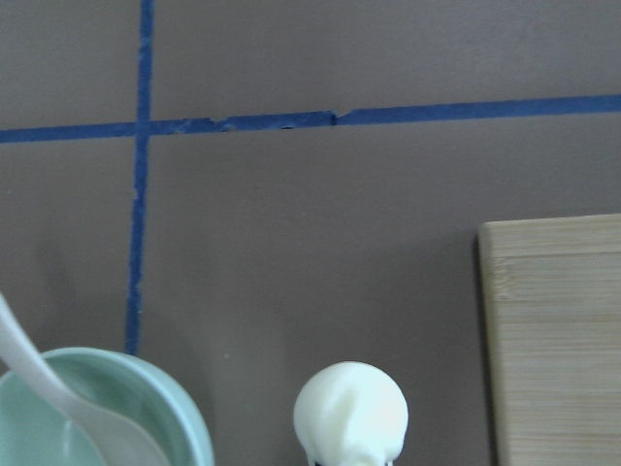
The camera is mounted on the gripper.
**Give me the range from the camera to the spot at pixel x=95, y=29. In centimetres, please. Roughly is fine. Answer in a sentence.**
Relative to the camera, the spot at pixel x=95, y=29 sits at a depth of 32cm.

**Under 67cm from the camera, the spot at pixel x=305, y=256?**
yes

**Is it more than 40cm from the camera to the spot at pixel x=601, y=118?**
no

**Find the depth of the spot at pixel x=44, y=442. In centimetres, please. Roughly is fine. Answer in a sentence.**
Relative to the camera, the spot at pixel x=44, y=442 sits at a depth of 26cm.

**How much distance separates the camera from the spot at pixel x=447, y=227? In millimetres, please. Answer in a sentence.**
Relative to the camera, the spot at pixel x=447, y=227 sits at a depth of 260mm.

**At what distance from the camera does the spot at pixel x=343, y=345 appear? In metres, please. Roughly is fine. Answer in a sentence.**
From the lens, the spot at pixel x=343, y=345 is about 0.26m away.

